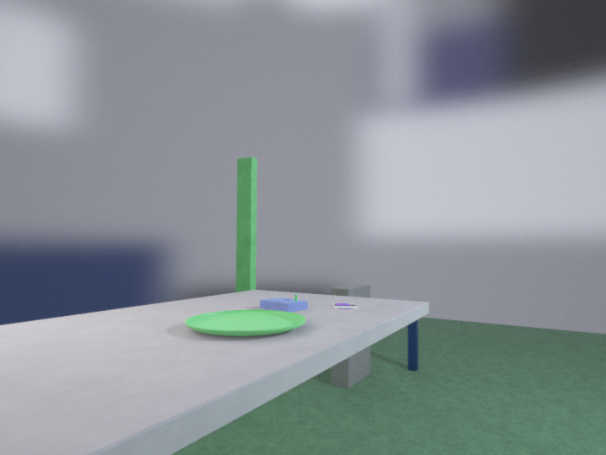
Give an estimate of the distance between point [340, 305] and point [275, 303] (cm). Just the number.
17

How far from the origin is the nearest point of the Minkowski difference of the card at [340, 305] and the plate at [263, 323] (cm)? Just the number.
17

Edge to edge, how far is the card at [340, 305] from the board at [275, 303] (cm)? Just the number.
6

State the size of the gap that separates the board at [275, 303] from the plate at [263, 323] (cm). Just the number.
7

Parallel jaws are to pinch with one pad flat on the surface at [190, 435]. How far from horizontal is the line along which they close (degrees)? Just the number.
0

